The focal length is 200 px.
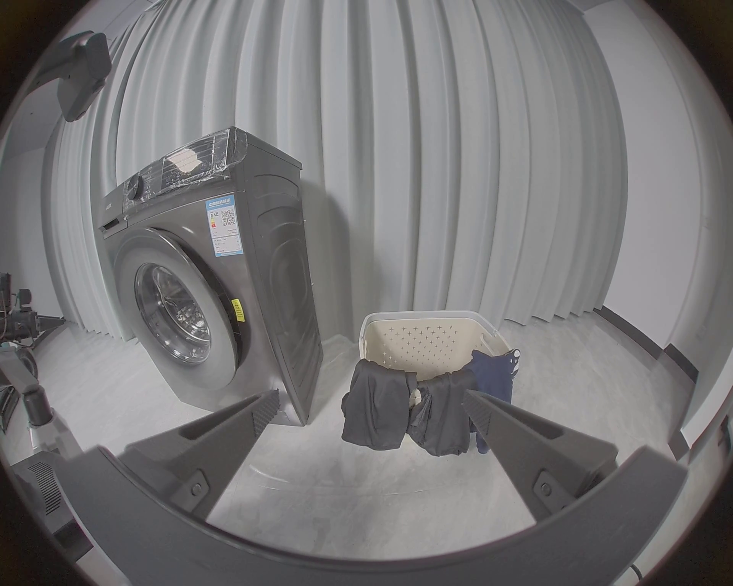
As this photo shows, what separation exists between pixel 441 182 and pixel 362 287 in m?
0.568

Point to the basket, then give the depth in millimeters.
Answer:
(430, 340), 643 millimeters

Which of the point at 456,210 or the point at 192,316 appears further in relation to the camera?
the point at 456,210

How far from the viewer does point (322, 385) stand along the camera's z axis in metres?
0.765

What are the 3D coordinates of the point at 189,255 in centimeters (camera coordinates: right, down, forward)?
(-36.7, -7.7, 32.3)

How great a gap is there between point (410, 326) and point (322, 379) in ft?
1.495

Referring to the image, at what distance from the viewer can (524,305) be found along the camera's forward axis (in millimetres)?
997

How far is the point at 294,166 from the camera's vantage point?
54.2cm

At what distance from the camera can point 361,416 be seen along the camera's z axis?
14.98 inches

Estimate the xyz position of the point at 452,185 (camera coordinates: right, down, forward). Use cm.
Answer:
(35.0, -44.1, 71.8)

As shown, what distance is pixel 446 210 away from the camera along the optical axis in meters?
0.748

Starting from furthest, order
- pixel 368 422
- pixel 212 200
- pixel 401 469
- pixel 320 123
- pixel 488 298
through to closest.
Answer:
1. pixel 488 298
2. pixel 320 123
3. pixel 401 469
4. pixel 368 422
5. pixel 212 200

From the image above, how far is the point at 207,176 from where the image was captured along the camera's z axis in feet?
0.838

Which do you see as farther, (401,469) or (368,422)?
(401,469)

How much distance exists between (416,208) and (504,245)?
0.494m

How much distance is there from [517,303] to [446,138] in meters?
0.976

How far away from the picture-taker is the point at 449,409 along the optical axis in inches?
15.10

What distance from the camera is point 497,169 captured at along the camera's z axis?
712 mm
